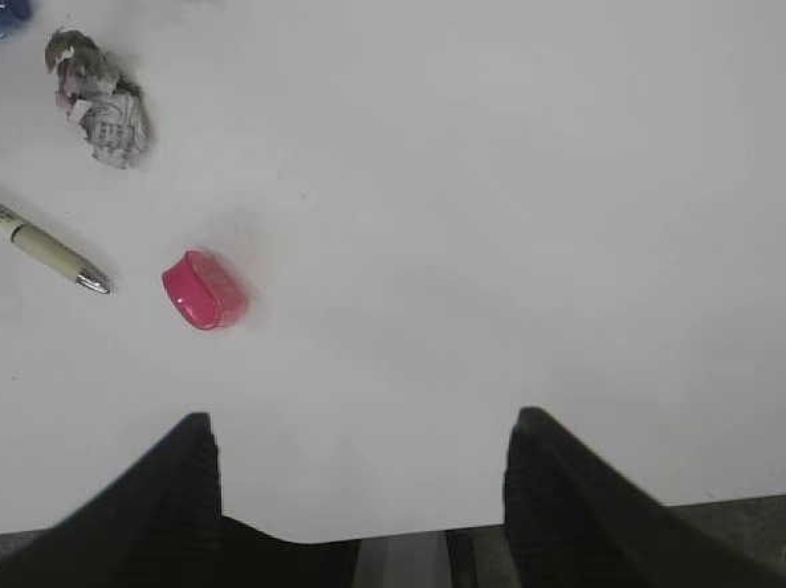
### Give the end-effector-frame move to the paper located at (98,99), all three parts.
Estimate: 4.7 inches to the left, 1.1 inches up and 8.9 inches forward.

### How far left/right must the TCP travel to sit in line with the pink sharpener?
About 2.7 inches to the left.

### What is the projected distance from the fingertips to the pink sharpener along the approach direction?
I'd say 6.9 inches.

